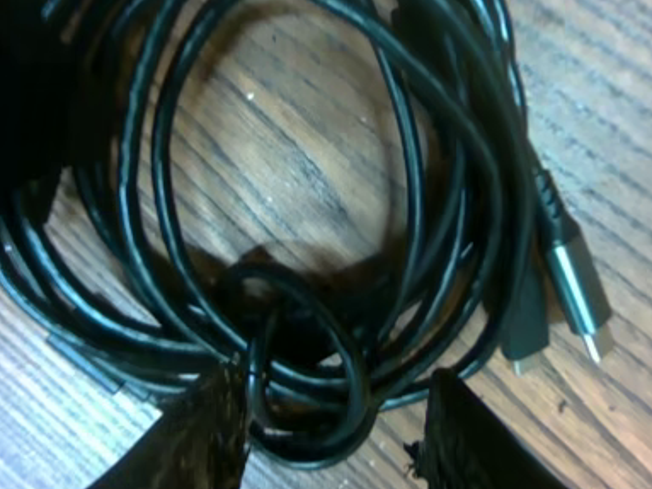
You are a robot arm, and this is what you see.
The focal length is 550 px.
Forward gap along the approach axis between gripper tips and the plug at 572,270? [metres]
0.033 m
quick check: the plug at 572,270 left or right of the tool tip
Right
